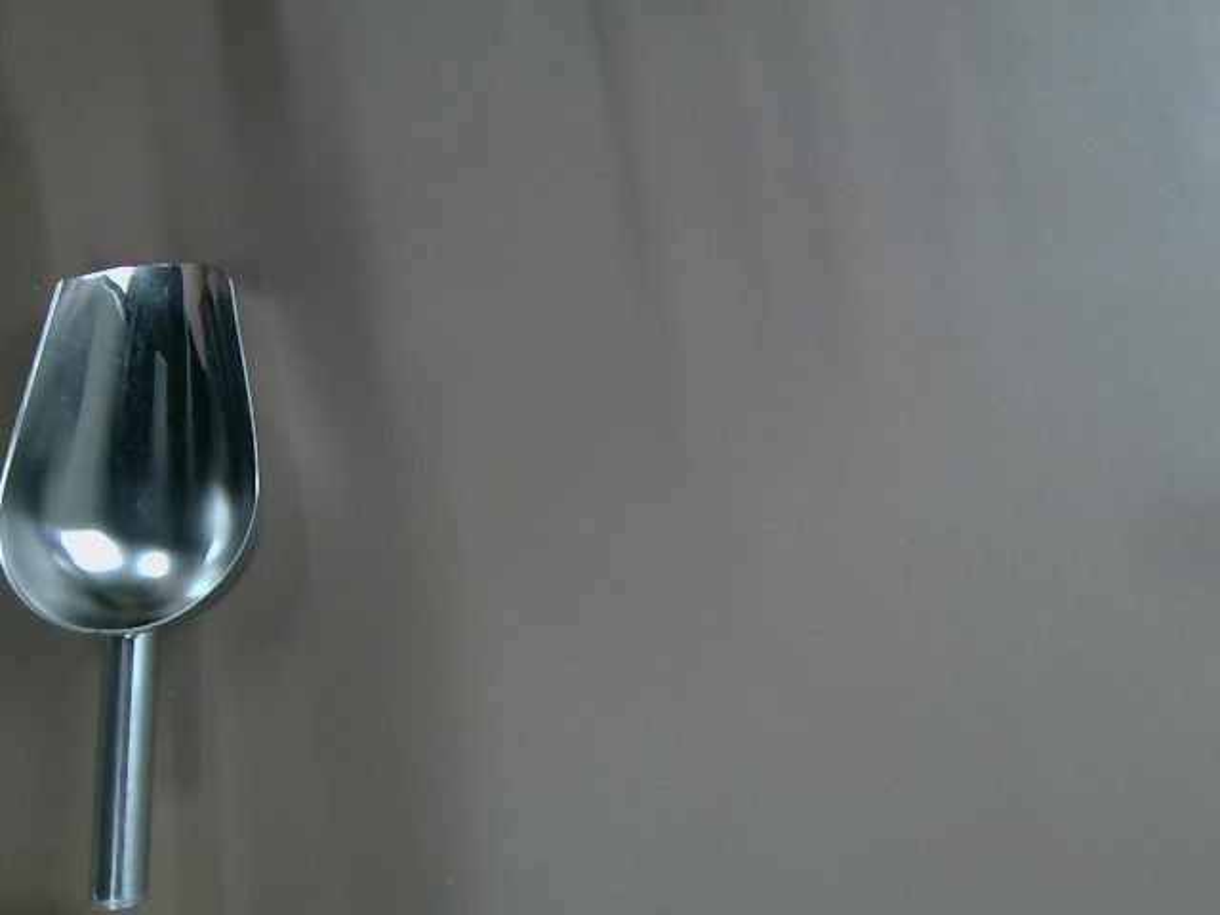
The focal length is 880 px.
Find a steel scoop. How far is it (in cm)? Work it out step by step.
Position in the image: (136, 460)
Opposite edges: (12, 587), (223, 587)
Size in pixels = 223 - 12 = 211 px
Real size ≈ 7.6 cm
Depth = focal length · real size / size in pixels = 880 · 7.6 / 211 = 31.7 cm
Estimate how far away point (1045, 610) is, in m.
0.362
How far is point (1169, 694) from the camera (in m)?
0.361
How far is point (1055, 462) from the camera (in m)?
0.362
